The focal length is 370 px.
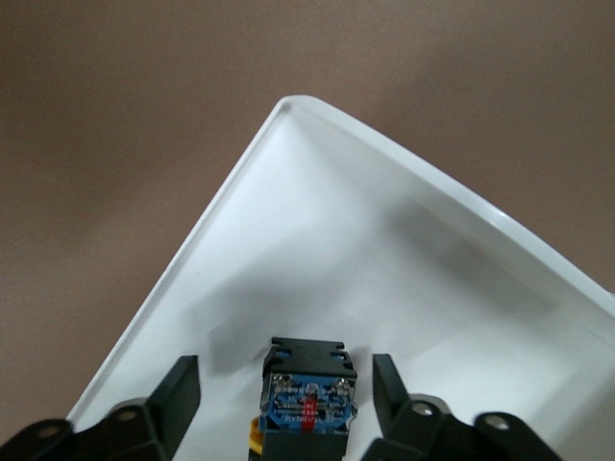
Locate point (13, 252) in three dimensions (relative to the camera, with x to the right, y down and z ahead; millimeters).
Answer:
(-231, 16, 288)

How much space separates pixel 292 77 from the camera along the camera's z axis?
27.8cm

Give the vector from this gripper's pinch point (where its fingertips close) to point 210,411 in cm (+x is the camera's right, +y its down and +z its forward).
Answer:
(-3.4, 2.2, 0.5)

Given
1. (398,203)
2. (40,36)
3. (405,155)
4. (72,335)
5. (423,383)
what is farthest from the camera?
(72,335)

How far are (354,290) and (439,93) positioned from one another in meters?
0.20

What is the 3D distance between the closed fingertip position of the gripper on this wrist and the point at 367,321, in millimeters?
42

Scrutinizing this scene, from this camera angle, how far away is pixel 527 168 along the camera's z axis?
31.1 centimetres

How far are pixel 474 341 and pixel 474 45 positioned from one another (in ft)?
0.76

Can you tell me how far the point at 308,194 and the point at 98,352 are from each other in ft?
0.88

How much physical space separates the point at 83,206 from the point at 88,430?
0.22 meters

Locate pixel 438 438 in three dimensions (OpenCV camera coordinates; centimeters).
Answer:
(3.4, 5.5, 9.8)

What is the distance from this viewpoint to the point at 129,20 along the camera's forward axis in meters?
0.26

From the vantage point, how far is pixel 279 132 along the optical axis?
140mm

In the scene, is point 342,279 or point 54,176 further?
point 54,176

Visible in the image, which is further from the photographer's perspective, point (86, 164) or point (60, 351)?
point (60, 351)

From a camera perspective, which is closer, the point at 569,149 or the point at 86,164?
the point at 86,164

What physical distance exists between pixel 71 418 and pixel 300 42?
26.6cm

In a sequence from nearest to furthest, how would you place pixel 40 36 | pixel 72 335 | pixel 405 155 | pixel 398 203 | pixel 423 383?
pixel 405 155 → pixel 398 203 → pixel 423 383 → pixel 40 36 → pixel 72 335

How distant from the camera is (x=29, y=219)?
0.28 meters

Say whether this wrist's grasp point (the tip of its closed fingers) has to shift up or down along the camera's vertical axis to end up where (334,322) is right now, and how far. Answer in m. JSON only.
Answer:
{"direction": "up", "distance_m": 0.020}

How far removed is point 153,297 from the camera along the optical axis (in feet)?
0.50

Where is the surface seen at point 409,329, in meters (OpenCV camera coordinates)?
(0.045, 0.044, 0.167)

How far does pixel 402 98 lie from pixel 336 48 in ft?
0.20

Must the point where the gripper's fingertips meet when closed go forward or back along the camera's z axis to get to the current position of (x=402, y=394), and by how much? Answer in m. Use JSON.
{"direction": "back", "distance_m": 0.043}

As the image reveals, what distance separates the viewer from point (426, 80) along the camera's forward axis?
0.29 meters

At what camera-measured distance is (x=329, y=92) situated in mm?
283

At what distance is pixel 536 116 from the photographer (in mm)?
302
